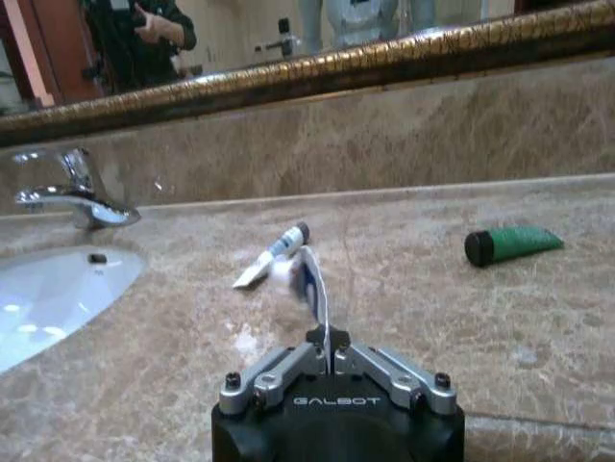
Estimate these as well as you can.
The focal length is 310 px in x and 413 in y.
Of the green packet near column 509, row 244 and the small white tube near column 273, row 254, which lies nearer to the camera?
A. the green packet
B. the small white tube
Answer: A
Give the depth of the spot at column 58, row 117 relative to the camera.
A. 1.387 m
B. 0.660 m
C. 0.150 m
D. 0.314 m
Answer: B
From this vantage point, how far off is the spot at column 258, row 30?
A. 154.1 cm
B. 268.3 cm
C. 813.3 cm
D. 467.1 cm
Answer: B
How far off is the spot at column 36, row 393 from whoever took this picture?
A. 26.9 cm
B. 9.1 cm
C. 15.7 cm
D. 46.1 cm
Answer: A
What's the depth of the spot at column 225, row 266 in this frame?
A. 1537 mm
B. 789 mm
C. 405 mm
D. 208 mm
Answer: C
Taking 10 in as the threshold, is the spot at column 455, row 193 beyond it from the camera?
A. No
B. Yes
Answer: B
